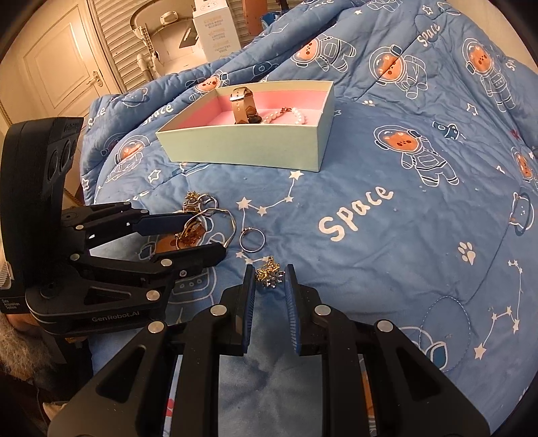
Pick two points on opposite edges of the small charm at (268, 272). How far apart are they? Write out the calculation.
Physical size ≈ 1.5 cm
Edges: (262, 266), (279, 283)
Size in the image = √((279 - 262)² + (283 - 266)²) = 24 px
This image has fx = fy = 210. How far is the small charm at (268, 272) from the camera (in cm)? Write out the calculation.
Depth = focal length × physical size / size in the image = 210 × 1.5 / 24 = 13.1 cm
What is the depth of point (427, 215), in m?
0.134
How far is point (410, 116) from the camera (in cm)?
23.2
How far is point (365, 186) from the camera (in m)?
0.167
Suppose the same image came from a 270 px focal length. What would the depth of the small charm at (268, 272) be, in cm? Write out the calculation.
Depth = focal length × physical size / size in the image = 270 × 1.5 / 24 = 16.9 cm
